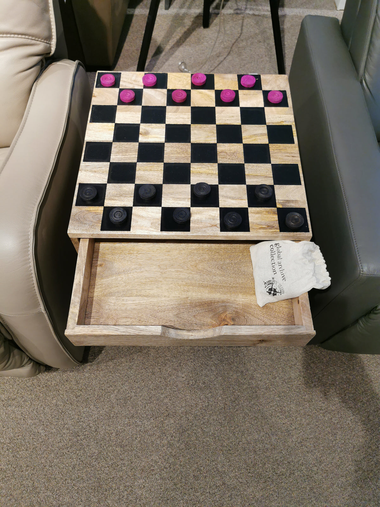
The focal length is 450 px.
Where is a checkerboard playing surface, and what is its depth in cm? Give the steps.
Position in the image: (190, 159)
Endpoints: (82, 161), (299, 161)
Span in the image = 299 - 82 = 217 px
Physical span ~ 43.9 cm
Distance = focal length * physical span / span in the image = 450 * 43.9 / 217 = 91.0 cm
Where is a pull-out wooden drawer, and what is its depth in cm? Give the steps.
Position in the image: (177, 298)
Endpoints: (73, 287), (308, 311)
Span in the image = sqrt((308 - 73)**2 + (311 - 287)**2) = 236 px
Physical span ~ 44.0 cm
Distance = focal length * physical span / span in the image = 450 * 44.0 / 236 = 83.9 cm
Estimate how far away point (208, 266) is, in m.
0.871
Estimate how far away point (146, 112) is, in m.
0.960
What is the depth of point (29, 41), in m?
0.906
